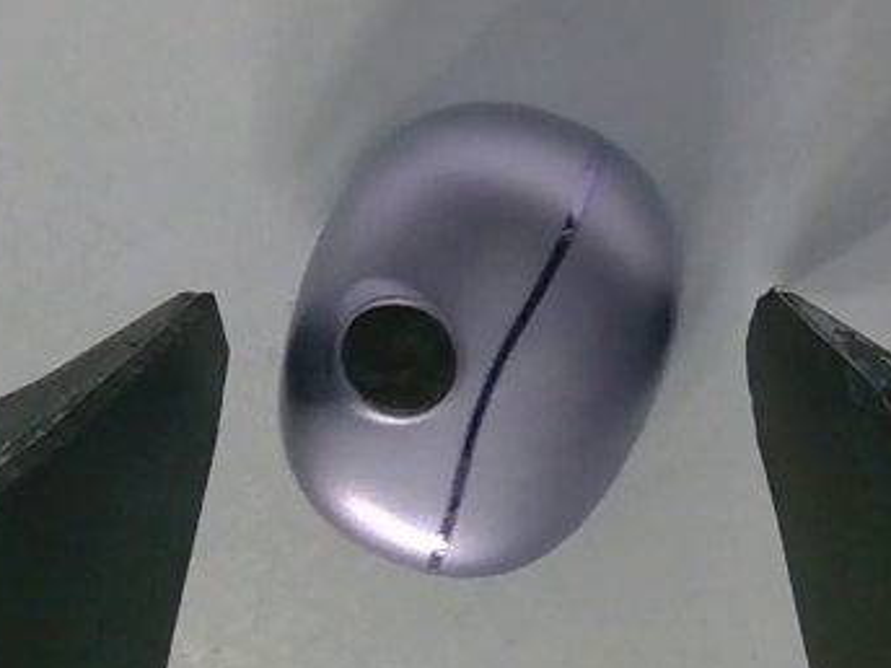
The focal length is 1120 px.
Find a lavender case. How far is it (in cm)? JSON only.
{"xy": [480, 335], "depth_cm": 13.4}
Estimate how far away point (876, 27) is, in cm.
14.5
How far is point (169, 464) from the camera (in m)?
0.124
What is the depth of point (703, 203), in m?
0.152
